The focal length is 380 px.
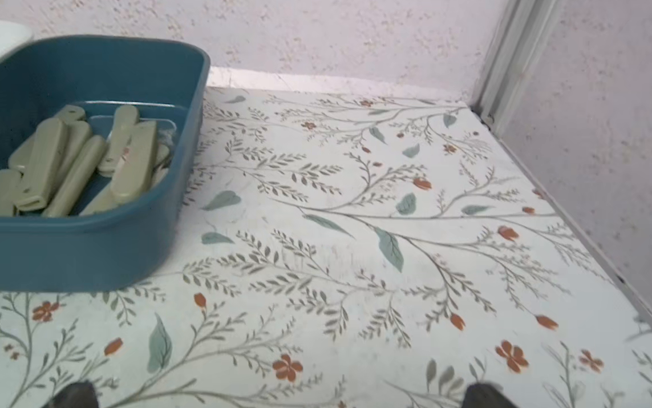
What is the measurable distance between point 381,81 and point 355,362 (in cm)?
39.5

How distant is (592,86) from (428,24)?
7.63 inches

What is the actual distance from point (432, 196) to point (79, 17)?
0.445 meters

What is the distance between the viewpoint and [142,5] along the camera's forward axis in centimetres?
42.8

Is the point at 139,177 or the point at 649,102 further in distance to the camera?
the point at 649,102

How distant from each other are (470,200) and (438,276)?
0.098 m

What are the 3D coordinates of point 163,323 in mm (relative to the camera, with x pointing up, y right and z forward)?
(-63, -93, 211)

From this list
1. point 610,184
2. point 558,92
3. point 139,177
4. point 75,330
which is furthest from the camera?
point 558,92

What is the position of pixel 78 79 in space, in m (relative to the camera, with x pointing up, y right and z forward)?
(0.114, -0.243, 0.344)

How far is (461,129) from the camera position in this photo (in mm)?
444

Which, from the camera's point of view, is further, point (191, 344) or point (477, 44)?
point (477, 44)

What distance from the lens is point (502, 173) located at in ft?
1.272

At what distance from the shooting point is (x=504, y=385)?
224mm

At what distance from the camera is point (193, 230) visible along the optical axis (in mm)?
265

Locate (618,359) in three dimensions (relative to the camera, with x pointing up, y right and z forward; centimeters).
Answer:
(-8.4, 16.8, 25.0)

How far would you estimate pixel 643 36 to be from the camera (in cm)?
34.8

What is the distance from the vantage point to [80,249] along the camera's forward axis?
0.181 metres

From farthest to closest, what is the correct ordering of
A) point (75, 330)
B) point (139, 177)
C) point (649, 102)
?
1. point (649, 102)
2. point (139, 177)
3. point (75, 330)

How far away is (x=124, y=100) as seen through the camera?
365 mm

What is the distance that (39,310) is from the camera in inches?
7.92

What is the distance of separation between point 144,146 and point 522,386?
29.7 cm

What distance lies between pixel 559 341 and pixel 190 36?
18.07 inches
